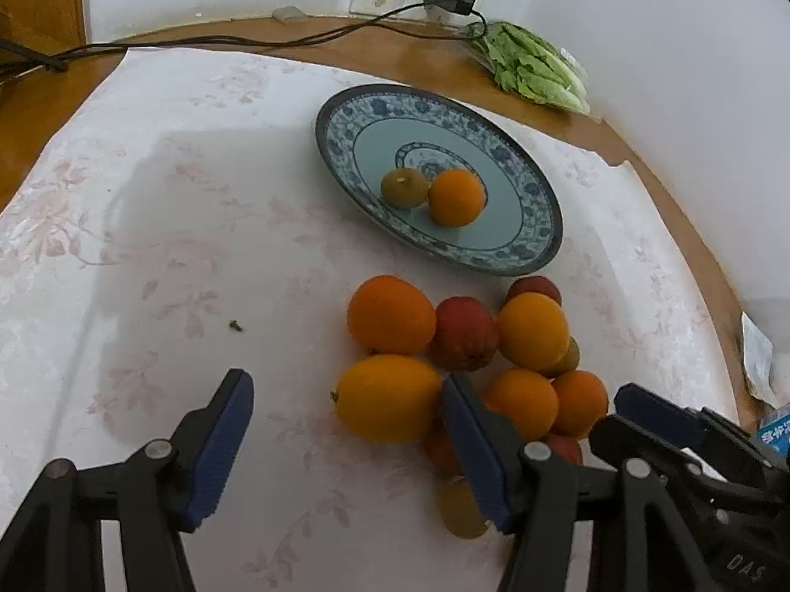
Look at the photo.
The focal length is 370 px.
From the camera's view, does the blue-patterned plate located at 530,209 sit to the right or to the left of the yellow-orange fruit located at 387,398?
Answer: right
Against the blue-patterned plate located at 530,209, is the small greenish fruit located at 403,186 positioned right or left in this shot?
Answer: left
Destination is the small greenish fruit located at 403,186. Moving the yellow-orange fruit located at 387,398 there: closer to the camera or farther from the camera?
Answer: farther
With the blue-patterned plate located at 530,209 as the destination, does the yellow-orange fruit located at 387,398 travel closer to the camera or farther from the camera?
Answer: farther
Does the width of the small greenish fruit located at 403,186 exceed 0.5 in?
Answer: Yes.
